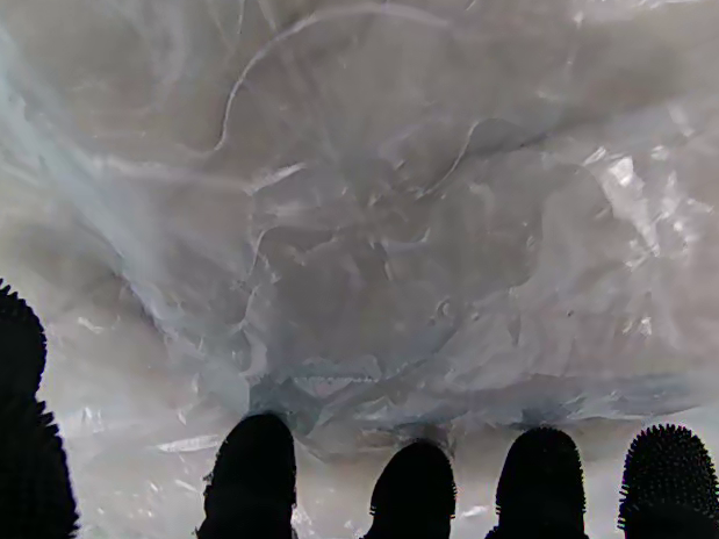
viewer distance to the surface at 282,86: 103 mm
depth of the surface at 106,237: 125 mm
the surface at 699,133 camera depth: 101 mm
